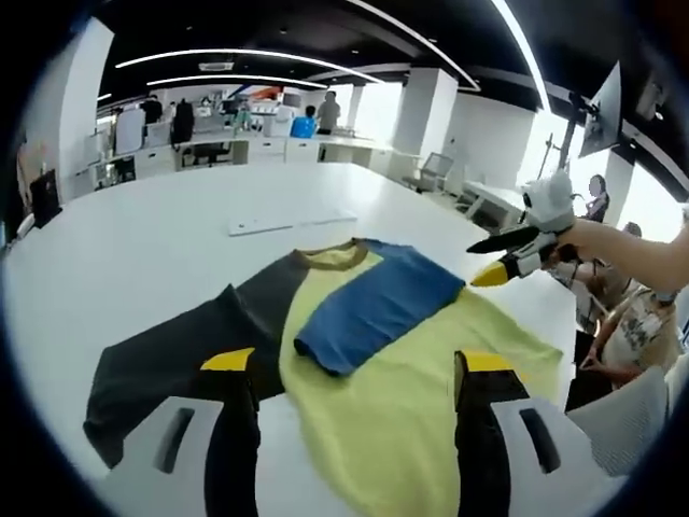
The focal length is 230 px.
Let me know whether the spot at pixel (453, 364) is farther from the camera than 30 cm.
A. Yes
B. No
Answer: B
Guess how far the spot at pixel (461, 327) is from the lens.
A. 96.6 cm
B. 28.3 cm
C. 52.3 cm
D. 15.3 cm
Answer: B
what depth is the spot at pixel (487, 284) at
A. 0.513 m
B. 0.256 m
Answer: B
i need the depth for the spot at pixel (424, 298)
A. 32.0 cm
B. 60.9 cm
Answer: A
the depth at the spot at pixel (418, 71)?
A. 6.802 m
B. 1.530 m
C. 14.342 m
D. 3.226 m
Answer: D
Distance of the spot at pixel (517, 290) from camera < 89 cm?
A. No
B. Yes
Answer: B
